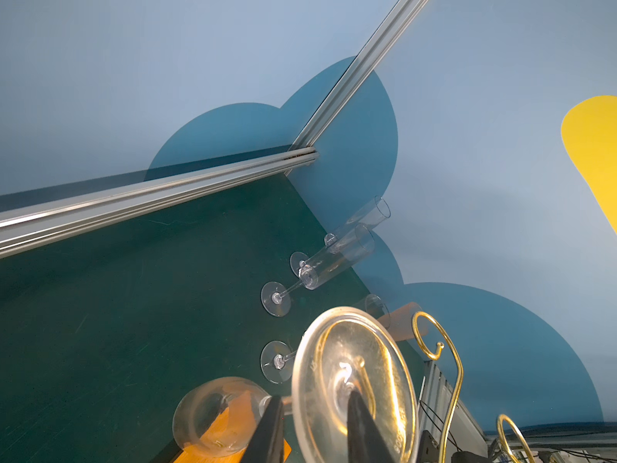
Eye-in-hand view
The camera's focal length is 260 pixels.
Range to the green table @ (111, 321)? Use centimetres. The green table @ (111, 321) is at a depth of 33.8 centimetres.
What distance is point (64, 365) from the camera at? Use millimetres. The camera sees point (64, 365) at a depth of 292 millimetres.
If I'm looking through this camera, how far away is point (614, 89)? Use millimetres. Point (614, 89) has a depth from the camera of 418 millimetres.
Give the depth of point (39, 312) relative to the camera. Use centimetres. The estimated depth of point (39, 312) from the camera is 30.2 centimetres.
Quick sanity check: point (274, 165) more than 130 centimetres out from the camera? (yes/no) no
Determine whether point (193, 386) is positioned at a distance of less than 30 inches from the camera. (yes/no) yes
